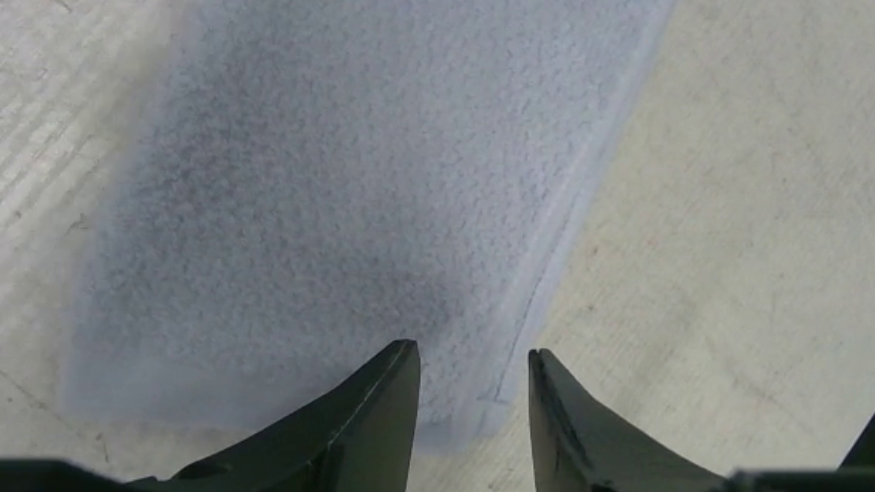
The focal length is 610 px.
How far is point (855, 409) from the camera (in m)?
0.302
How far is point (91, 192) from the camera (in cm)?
13.6
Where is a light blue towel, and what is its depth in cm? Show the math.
Pixel: (365, 163)
Opposite edges: (175, 50), (571, 243)
Span in the image = √((571 − 175)² + (243 − 50)²) = 441 px
Real span ≈ 12.1 cm
Depth = focal length × real span ÷ span in the image = 610 × 12.1 ÷ 441 = 16.7 cm
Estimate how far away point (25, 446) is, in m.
0.142
